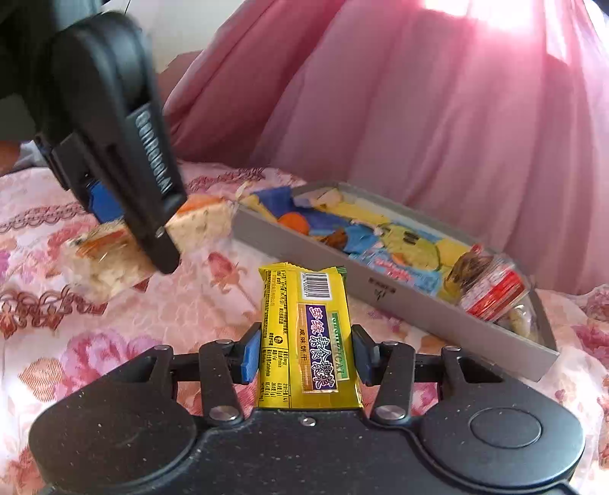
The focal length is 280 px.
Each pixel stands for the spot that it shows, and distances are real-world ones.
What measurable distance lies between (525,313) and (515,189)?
36.3 centimetres

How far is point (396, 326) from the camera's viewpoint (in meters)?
0.227

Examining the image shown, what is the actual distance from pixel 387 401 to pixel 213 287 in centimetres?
22.0

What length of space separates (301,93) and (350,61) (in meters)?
0.125

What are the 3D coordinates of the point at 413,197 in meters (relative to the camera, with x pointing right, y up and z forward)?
(0.230, 0.142, 0.577)

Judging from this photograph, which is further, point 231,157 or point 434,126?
point 231,157

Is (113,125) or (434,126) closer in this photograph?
(113,125)

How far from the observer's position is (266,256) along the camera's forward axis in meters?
0.282

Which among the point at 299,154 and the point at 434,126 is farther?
the point at 299,154

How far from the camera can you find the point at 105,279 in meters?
0.126

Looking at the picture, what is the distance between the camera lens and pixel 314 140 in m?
0.574

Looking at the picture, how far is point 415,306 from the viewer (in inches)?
8.75

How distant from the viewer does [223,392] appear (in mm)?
66

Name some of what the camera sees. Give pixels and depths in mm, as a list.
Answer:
- grey tray (419, 308): 222 mm
- yellow biscuit pack (306, 335): 132 mm
- pink curtain (419, 114): 516 mm

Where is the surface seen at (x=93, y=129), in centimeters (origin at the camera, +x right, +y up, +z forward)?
(-7.2, 4.5, 6.7)

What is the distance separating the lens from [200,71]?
423 millimetres

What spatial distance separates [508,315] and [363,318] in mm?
142

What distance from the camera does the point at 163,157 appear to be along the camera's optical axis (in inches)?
3.38
